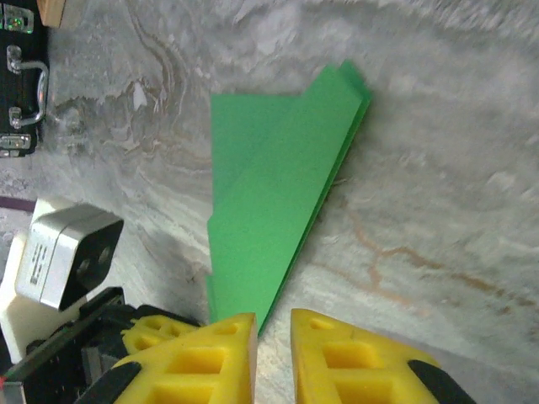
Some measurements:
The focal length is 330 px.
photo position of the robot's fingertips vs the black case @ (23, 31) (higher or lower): Lower.
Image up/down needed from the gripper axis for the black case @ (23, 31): Up.
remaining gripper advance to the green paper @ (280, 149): 0.056 meters.
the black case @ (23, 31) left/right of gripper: Left.
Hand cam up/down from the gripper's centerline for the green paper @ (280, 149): Up.
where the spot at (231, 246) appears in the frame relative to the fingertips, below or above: Above.
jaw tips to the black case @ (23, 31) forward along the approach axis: 0.323 meters.
